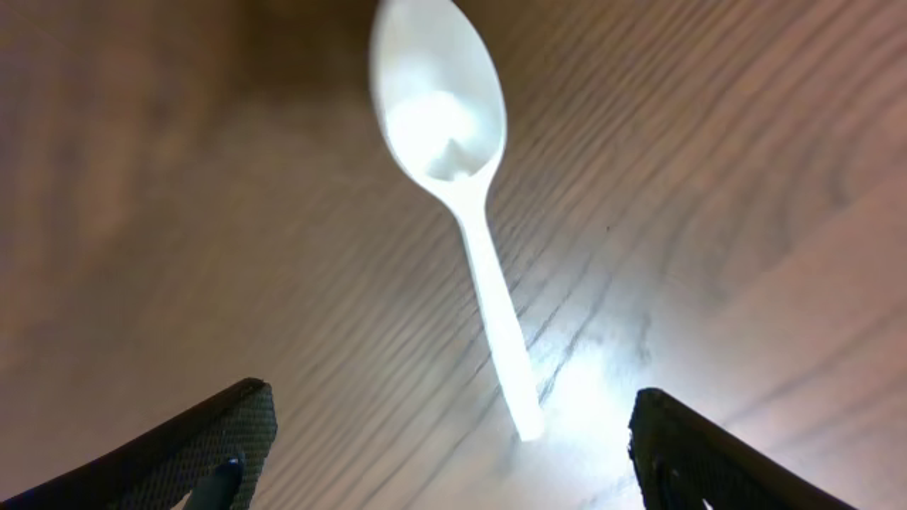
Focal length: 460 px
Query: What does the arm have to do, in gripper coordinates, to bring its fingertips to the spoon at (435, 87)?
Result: 0.005 m to the left; 0.059 m up; 0.076 m forward
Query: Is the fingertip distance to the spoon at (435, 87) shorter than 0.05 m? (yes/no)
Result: No
